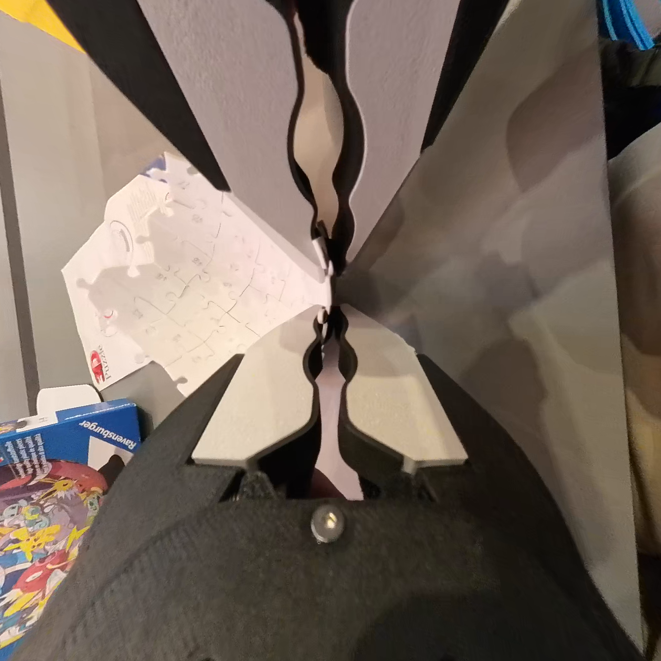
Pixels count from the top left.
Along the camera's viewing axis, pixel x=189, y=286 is 18.9 cm out.
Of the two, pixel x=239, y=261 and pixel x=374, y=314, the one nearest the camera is pixel x=374, y=314.
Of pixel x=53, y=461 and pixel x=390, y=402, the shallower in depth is pixel x=390, y=402.
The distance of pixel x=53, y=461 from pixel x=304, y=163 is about 28.1 cm.
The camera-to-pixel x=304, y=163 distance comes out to 17.0 cm.
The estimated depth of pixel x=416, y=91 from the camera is 6.9 cm.
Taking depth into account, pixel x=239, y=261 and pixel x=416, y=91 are 14.4 cm apart.
